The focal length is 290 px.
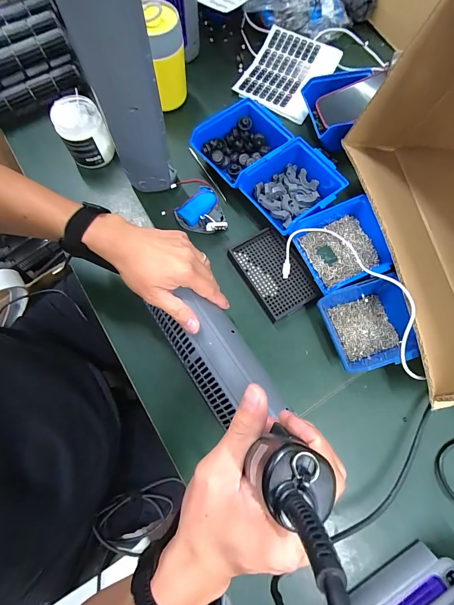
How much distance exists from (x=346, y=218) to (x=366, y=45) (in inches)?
17.45

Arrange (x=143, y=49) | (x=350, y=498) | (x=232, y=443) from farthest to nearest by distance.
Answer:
(x=350, y=498) → (x=143, y=49) → (x=232, y=443)

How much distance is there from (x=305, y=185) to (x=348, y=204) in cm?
9.3

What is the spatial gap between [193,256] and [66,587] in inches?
20.11

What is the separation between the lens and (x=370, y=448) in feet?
1.329

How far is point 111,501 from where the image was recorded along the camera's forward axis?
0.462 m

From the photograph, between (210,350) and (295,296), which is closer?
(210,350)

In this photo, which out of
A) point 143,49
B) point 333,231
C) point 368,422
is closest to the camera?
point 143,49

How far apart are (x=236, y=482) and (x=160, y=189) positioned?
0.461 metres

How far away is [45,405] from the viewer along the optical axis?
35.1cm

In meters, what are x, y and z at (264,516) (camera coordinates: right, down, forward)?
(0.022, 0.127, 0.174)

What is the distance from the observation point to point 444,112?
0.434 m

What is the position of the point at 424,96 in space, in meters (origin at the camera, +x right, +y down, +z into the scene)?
(0.276, -0.288, 0.407)

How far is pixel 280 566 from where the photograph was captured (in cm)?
16.1

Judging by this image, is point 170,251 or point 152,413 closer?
point 170,251

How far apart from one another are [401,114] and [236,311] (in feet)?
1.246

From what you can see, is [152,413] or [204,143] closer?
[152,413]

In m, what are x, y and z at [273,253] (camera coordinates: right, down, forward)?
(0.075, -0.080, 0.472)

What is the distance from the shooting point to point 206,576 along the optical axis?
19.5 cm

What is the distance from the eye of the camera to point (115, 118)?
410 millimetres

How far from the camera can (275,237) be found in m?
0.475

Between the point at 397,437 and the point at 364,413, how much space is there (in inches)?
2.02

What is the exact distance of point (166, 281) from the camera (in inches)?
13.45
